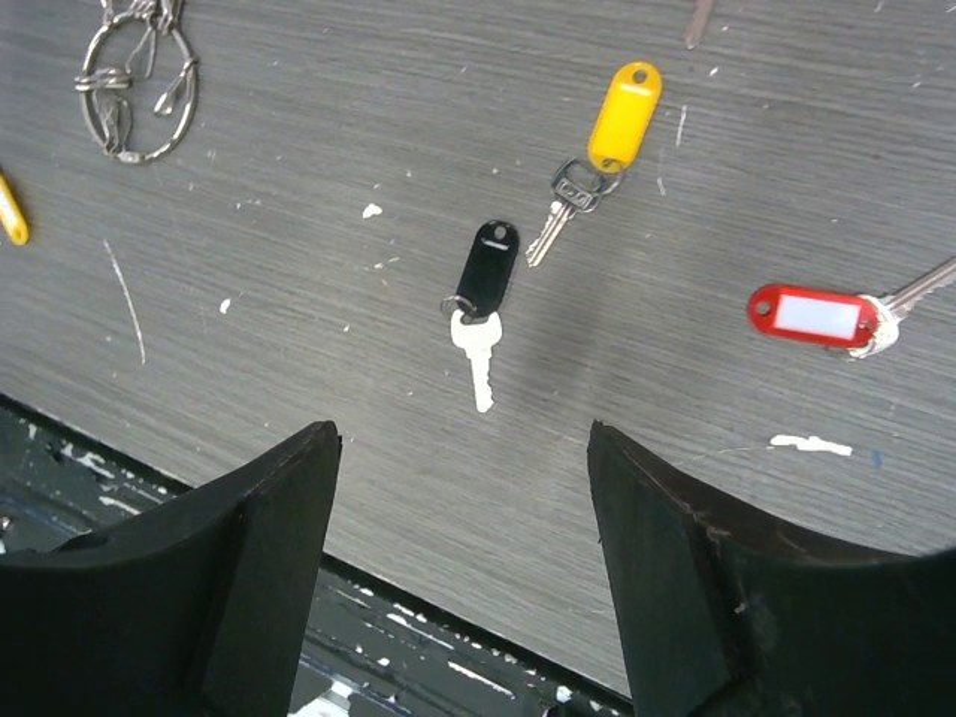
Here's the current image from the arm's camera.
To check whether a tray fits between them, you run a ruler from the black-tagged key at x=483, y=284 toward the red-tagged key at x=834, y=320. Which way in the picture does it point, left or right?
right

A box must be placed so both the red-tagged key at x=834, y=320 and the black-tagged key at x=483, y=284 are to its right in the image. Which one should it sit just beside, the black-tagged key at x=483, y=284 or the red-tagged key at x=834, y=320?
the black-tagged key

